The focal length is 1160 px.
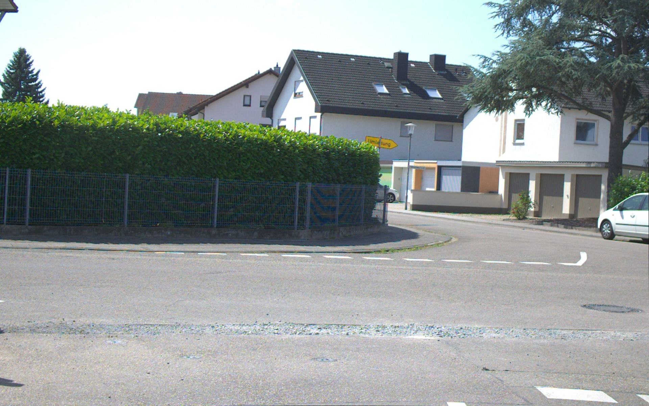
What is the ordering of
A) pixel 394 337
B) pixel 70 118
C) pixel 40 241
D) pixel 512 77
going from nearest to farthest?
pixel 394 337 → pixel 40 241 → pixel 70 118 → pixel 512 77

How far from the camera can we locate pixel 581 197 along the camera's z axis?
175 ft

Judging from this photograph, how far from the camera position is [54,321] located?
35.4 feet

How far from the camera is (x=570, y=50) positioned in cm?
4375

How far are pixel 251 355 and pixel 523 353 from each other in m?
2.63

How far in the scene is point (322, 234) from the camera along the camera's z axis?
2643 cm

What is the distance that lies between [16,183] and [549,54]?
26.2 m

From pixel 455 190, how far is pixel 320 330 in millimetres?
47281

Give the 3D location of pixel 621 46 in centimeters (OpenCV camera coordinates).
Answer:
(1303, -657, 5044)

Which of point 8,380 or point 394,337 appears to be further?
point 394,337

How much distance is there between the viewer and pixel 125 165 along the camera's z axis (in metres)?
23.3

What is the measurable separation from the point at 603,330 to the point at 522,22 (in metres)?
37.7

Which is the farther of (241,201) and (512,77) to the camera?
(512,77)

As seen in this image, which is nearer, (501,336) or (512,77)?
(501,336)

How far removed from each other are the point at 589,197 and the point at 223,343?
4512 cm

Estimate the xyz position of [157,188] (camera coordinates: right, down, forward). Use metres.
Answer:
(-3.39, -0.21, 23.78)

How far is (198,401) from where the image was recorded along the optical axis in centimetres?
769

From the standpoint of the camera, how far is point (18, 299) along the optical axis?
12142mm

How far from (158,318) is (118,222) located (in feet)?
40.6

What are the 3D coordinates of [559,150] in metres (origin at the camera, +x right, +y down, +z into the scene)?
(13.41, -2.73, 65.49)

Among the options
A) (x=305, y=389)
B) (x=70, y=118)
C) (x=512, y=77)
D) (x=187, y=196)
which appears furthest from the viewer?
(x=512, y=77)

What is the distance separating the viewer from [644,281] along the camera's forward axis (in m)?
18.1

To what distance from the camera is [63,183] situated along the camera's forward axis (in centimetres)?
2249
